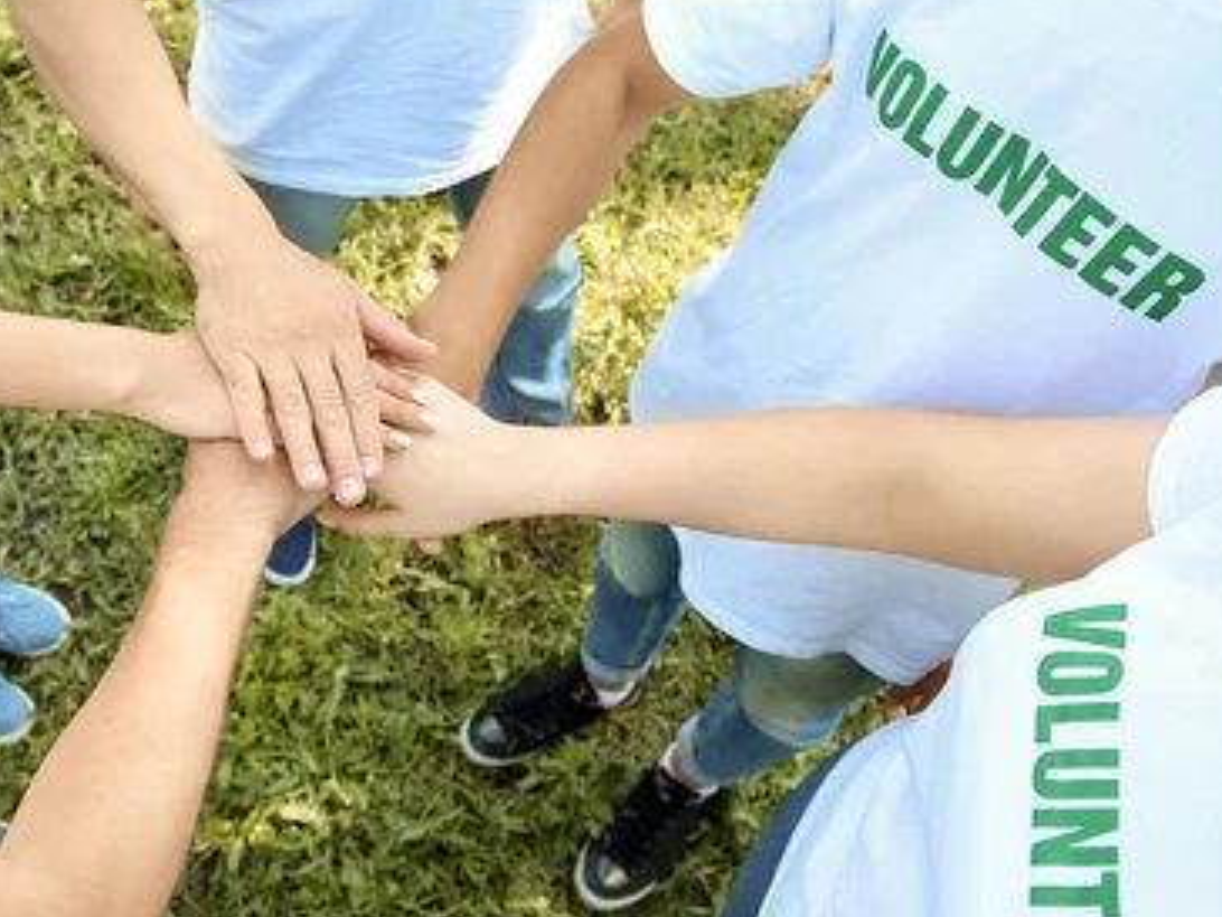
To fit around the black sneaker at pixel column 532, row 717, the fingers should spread 0.08 m.
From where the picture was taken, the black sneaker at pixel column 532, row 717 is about 2.42 m away.
